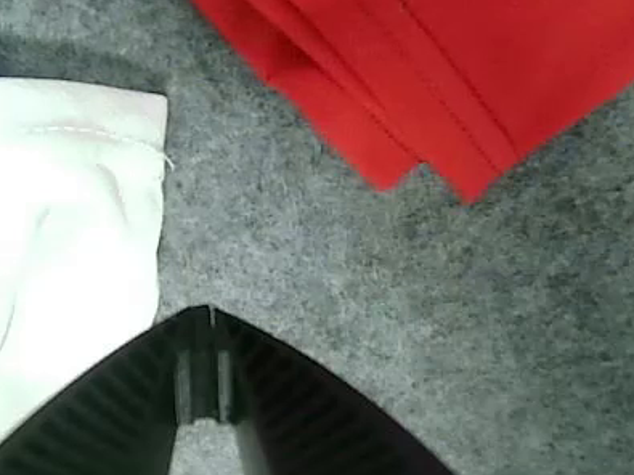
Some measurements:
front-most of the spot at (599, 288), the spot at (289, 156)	The spot at (289, 156).
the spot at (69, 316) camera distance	160 millimetres.
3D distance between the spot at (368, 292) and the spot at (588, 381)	71 millimetres.
